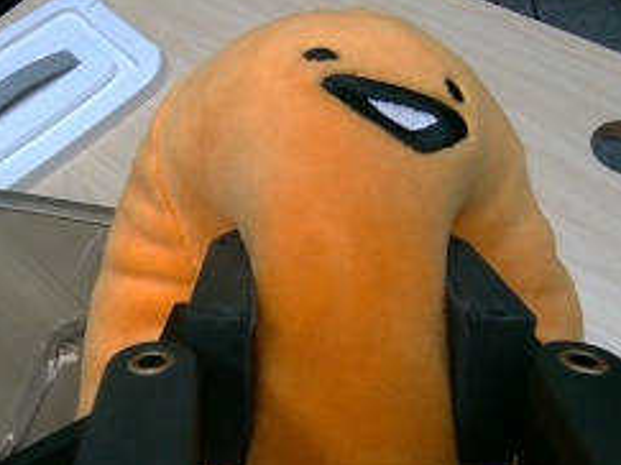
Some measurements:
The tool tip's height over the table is 24.3 centimeters.
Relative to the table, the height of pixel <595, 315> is 0.0 centimeters.
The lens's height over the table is 34.5 centimeters.
